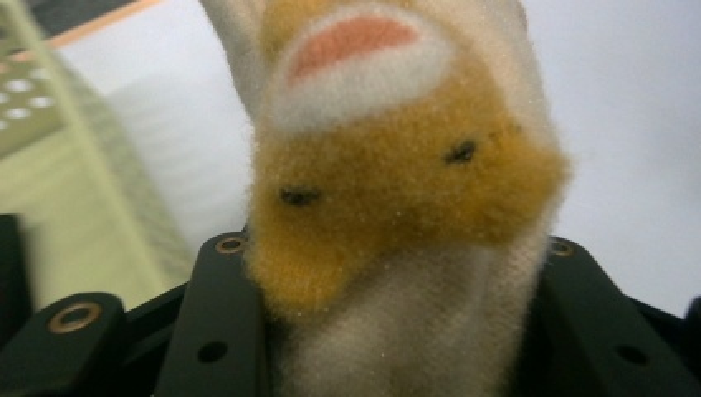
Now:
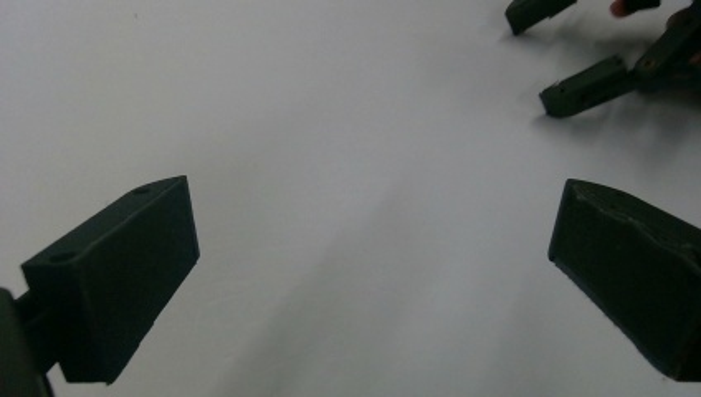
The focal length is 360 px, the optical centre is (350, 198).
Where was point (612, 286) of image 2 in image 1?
on the gripper
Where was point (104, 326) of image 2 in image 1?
on the gripper
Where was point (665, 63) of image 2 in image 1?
out of view
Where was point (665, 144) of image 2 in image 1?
out of view
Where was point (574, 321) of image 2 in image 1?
out of view
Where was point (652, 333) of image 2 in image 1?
on the gripper
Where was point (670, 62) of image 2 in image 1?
out of view
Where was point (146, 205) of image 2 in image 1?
on the gripper
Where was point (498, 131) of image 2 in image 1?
out of view
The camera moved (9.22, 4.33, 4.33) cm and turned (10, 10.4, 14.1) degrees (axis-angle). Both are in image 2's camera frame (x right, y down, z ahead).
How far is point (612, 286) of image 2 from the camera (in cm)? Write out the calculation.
Match in image 1: it moves with the camera, so can't triangulate
Depth by eye ≈ 7.2 cm
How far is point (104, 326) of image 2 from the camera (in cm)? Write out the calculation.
Match in image 1: it moves with the camera, so can't triangulate
Depth by eye ≈ 6.2 cm
